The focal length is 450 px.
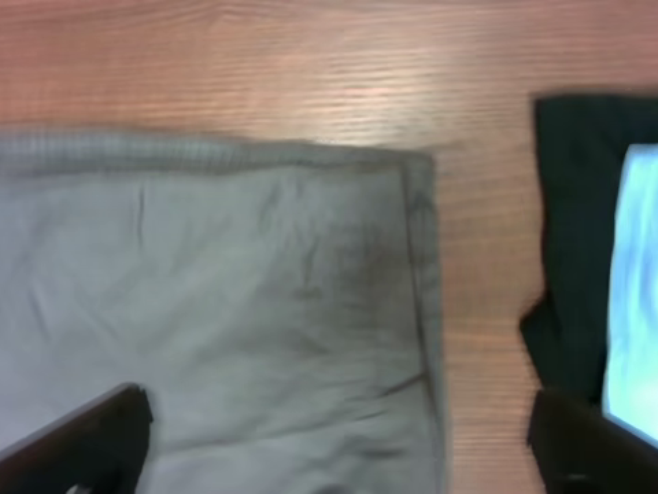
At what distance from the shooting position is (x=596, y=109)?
259 millimetres

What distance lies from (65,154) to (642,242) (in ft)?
1.24

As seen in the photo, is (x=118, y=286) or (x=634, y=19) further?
(x=118, y=286)

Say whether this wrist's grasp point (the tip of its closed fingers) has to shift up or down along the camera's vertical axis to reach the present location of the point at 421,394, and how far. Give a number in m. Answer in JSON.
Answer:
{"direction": "down", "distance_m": 0.069}

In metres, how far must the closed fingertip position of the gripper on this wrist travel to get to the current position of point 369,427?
0.24

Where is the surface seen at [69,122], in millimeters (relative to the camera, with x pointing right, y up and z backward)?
(-178, 85, -306)

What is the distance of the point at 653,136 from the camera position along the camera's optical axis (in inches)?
10.04

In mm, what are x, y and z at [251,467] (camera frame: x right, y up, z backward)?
(-56, -159, -322)

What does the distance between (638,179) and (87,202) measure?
0.36 meters

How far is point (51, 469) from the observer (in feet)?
0.21

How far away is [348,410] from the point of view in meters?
0.31

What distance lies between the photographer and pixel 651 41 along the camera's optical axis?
25.3cm

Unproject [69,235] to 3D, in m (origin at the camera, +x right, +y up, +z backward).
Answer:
(-0.186, 0.008, -0.322)

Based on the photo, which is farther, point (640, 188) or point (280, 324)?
point (280, 324)

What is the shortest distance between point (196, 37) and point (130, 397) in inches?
10.33

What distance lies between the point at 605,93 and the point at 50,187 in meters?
0.37

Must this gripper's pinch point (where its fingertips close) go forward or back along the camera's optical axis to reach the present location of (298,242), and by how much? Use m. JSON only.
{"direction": "forward", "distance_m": 0.208}

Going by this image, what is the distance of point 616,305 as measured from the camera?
0.883 feet

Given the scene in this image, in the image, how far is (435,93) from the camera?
0.27 meters

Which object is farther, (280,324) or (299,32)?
(280,324)

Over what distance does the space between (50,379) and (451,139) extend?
13.51 inches

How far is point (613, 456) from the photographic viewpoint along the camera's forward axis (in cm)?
6.4

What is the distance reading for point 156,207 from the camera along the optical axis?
31.0cm

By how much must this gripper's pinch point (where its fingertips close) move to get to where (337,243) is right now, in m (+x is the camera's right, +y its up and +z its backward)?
(0.004, 0.037, -0.205)

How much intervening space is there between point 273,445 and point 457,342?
0.15 m
